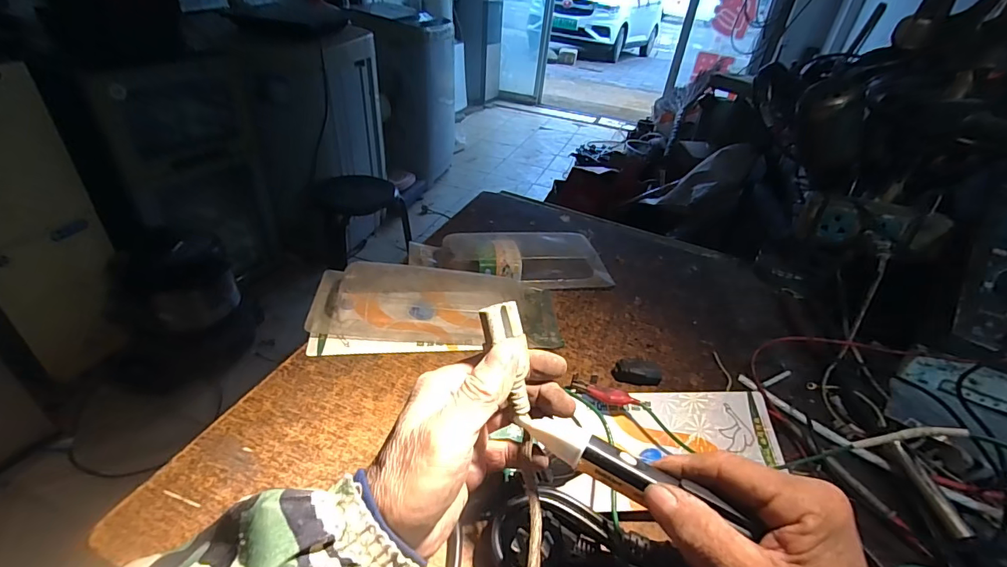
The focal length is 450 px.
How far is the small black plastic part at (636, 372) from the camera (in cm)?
43.5
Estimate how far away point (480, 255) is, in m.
0.520
